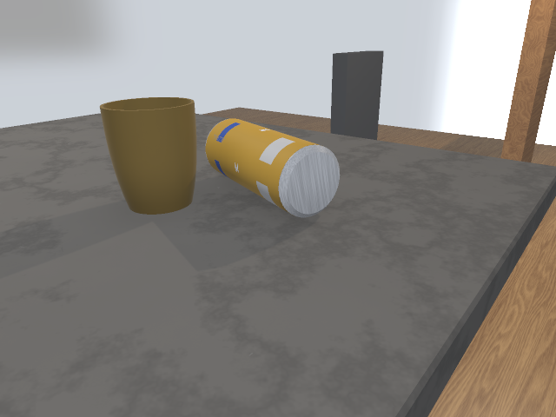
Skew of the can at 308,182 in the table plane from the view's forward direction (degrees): 32
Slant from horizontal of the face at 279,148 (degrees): 31
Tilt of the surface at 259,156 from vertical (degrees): 33
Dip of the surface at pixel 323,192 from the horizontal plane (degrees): 90
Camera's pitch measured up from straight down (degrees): 68
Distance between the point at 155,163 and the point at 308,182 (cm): 11
